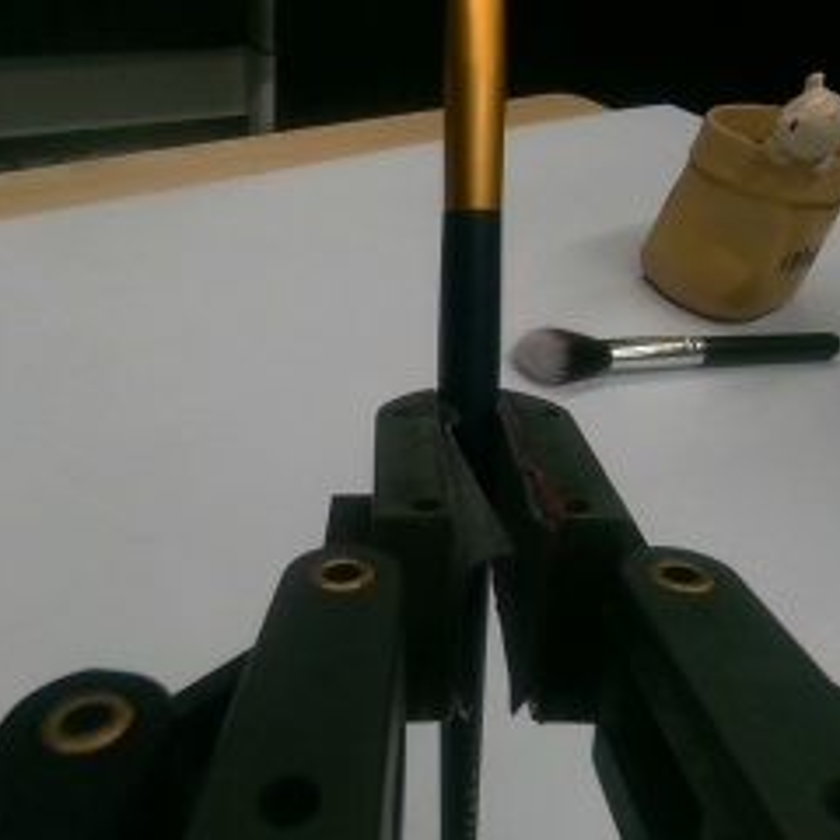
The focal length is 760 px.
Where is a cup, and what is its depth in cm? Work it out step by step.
Location: (743, 211)
Edge pixels: (688, 159), (828, 229)
Apparent size = sqrt((828 - 688)^2 + (229 - 159)^2) = 157 px
Physical size: about 6.9 cm
Depth = focal length * physical size / apparent size = 760 * 6.9 / 157 = 33.4 cm
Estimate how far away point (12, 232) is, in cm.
33.9
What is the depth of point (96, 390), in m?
0.263
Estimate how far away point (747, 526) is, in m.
0.252
